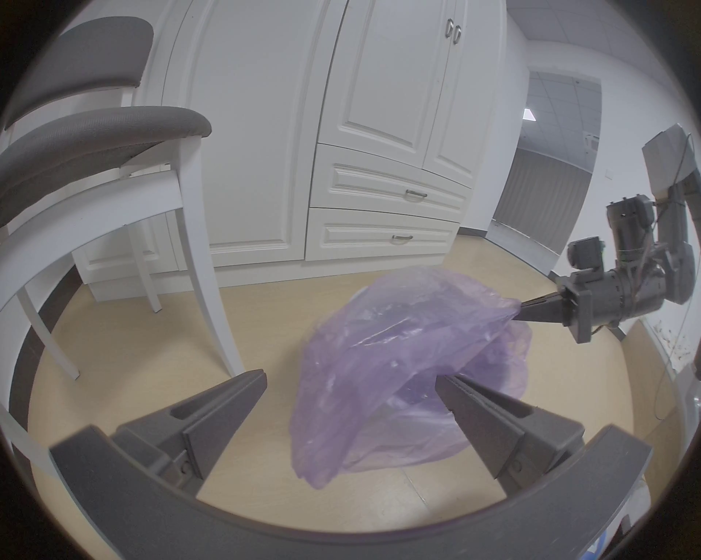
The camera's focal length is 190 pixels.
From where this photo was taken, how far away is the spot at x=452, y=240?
935 mm.
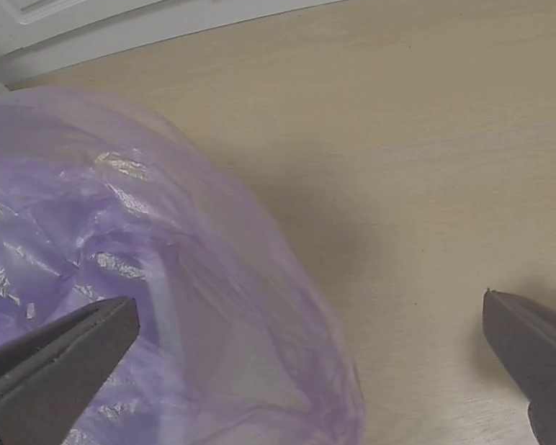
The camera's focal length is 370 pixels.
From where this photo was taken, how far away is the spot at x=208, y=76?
512 mm.
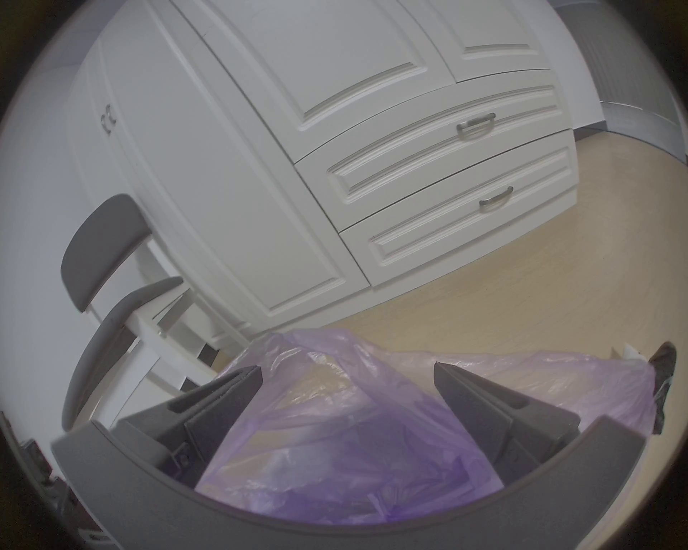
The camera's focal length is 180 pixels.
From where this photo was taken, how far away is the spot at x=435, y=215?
400 mm.
